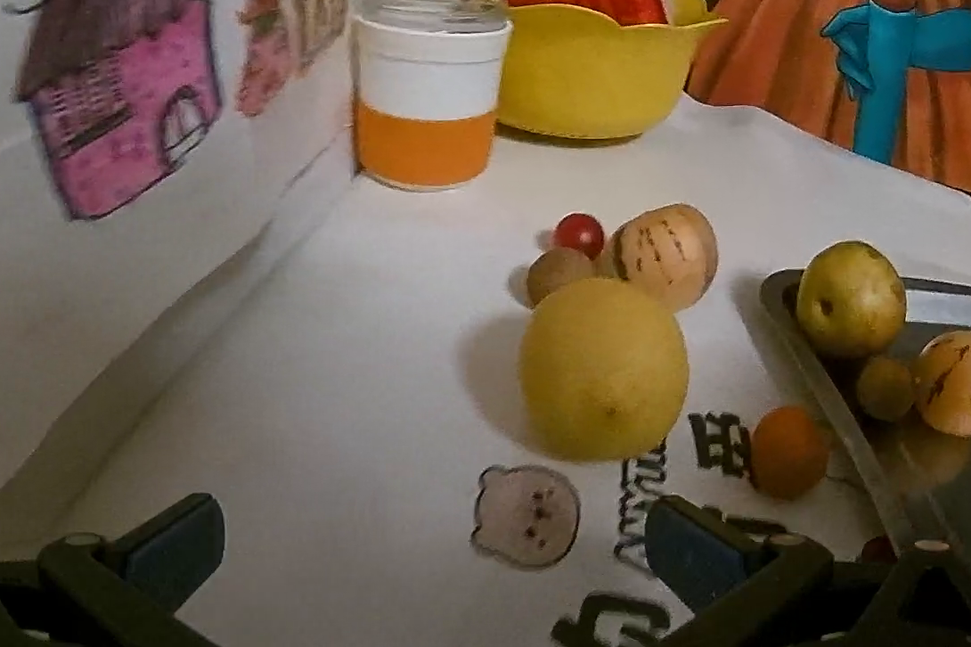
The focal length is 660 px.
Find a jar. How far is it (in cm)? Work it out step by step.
Position in the image: (429, 97)
Opposite edges: (352, 79), (498, 92)
Size in pixels = √((498 − 352)² + (92 − 79)²) = 147 px
Physical size ≈ 7.9 cm
Depth = focal length × physical size / size in pixels = 660 × 7.9 / 147 = 35.5 cm
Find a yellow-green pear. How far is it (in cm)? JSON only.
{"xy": [852, 298], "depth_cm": 22.7}
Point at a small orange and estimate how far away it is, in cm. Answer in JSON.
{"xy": [790, 451], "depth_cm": 19.0}
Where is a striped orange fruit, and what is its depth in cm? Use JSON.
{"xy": [961, 382], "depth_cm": 20.5}
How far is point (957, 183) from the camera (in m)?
0.698
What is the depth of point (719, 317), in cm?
28.1
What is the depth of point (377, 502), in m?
0.195
